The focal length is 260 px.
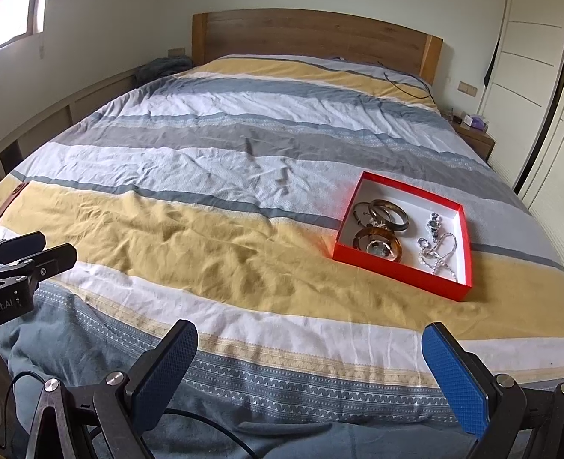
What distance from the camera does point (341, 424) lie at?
0.655ft

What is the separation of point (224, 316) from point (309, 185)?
0.965 ft

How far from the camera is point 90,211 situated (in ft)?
1.345

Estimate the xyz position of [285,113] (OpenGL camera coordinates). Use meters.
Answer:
(0.005, 0.377, -0.806)

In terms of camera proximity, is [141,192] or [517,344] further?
[141,192]

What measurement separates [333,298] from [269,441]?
180mm

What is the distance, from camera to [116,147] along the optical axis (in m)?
0.614

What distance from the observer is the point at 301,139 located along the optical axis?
25.15 inches

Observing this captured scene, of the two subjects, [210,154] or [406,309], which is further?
[210,154]

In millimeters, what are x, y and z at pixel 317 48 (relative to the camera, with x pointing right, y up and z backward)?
(210, 1284, -1542)

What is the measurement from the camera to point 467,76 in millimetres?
1407

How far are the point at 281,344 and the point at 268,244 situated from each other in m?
0.150

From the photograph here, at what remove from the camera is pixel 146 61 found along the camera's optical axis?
5.519ft

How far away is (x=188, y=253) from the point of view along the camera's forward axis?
1.133ft

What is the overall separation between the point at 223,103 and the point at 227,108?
0.224 feet

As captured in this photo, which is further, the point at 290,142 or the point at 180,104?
the point at 180,104

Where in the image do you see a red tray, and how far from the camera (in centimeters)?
(398, 271), 31.3 centimeters

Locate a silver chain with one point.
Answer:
(439, 254)

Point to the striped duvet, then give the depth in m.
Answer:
(235, 194), 0.454 m

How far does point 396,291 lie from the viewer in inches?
12.20
